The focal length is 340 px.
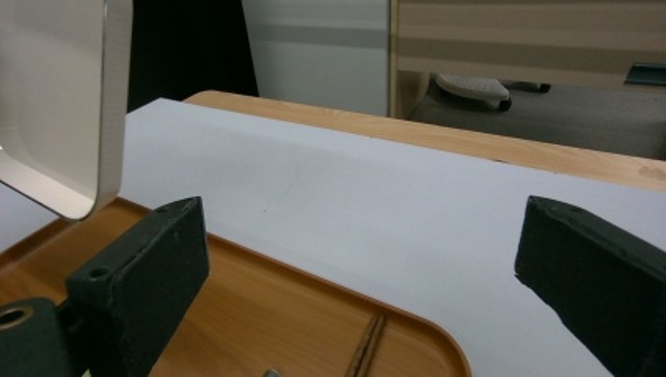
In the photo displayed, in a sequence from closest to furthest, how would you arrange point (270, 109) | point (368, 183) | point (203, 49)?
point (368, 183), point (270, 109), point (203, 49)

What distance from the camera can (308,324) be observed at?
228mm

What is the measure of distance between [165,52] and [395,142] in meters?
1.05

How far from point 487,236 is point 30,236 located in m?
0.41

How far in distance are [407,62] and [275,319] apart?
1338 mm

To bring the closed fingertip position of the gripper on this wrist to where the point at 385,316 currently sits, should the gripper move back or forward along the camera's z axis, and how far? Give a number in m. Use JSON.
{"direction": "forward", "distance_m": 0.113}

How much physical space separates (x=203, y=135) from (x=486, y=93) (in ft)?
5.15

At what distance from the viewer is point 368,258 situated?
0.27 meters

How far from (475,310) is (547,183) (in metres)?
0.17

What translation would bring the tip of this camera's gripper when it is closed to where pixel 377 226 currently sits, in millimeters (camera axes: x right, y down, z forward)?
(31, 28, 188)

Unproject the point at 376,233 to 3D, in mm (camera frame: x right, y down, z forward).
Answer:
(38, 39, 294)

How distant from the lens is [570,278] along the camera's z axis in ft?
0.25

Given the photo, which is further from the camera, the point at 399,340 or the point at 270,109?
the point at 270,109

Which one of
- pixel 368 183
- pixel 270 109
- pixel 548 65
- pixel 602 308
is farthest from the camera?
pixel 548 65

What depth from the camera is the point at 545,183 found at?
32.7 cm

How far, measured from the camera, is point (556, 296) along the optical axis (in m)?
0.08

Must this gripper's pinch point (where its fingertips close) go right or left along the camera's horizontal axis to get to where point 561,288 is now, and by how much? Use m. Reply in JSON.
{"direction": "right", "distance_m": 0.045}

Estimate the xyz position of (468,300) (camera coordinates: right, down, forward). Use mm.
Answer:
(94, 78, 235)

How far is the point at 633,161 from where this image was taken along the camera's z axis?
14.63 inches

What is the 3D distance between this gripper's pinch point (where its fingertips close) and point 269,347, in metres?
0.15

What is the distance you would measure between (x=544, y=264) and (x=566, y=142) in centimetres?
165.1

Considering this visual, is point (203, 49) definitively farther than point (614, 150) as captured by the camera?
No

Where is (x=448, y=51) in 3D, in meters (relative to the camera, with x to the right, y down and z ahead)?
(0.436, -0.515, 1.275)

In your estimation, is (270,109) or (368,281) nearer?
(368,281)

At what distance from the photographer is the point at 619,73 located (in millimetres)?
1058

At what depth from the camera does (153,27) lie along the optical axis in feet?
3.57

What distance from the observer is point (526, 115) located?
1.64 meters
